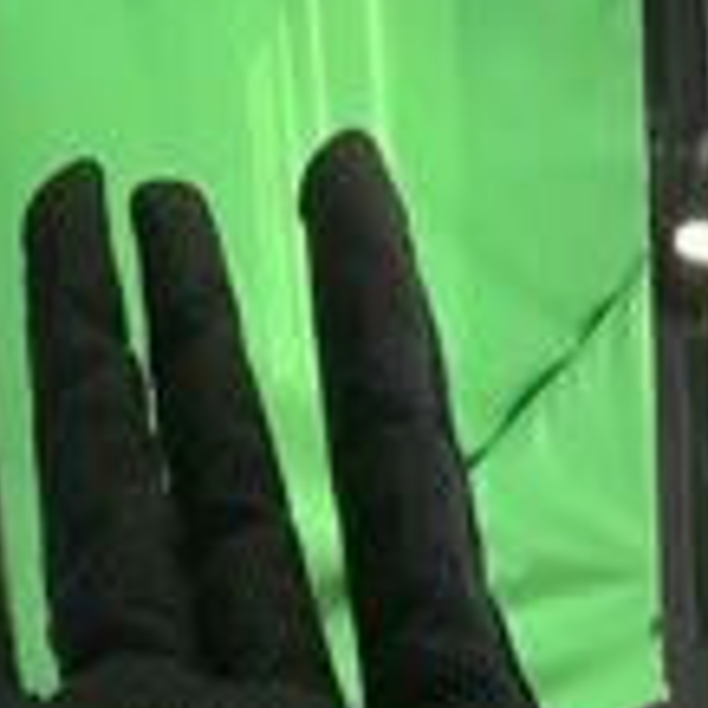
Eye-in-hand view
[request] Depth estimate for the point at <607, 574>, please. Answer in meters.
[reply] ~1.487 m
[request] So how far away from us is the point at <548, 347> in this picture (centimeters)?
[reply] ~142.4 cm
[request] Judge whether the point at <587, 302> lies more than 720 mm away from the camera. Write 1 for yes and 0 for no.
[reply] 1
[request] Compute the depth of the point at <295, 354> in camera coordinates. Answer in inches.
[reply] ~52.6 in
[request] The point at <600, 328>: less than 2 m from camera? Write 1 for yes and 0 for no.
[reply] 1
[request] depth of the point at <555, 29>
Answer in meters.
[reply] ~1.365 m
